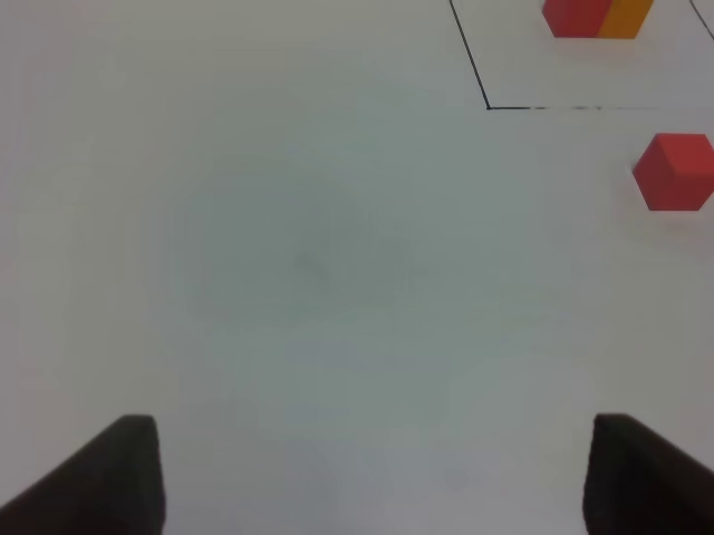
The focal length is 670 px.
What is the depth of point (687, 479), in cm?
9.6
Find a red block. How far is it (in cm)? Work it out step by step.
Position in the image: (677, 169)
Opposite edges: (673, 133), (673, 210)
Apparent span = 210 - 133 = 77 px
Physical span ≈ 5.4 cm
Depth = focal length × physical span / apparent span = 670 × 5.4 / 77 = 47.0 cm
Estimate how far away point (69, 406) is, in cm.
36.6
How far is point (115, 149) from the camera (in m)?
0.485
